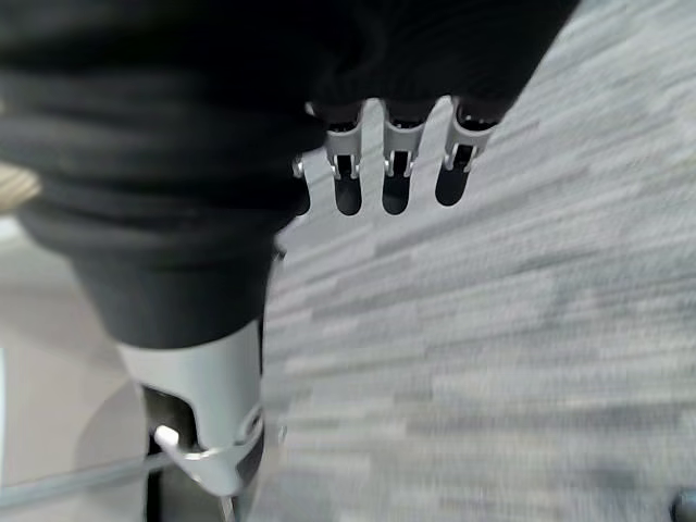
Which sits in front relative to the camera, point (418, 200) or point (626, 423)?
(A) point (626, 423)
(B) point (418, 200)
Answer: (A) point (626, 423)
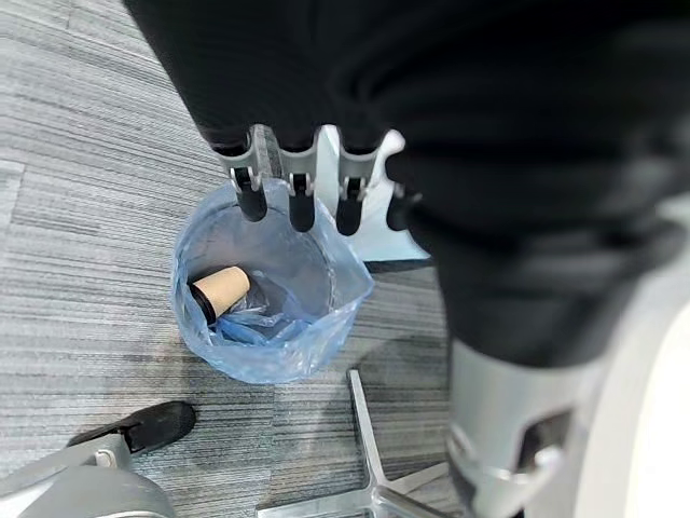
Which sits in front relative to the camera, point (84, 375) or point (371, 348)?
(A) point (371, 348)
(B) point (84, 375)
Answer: (B) point (84, 375)
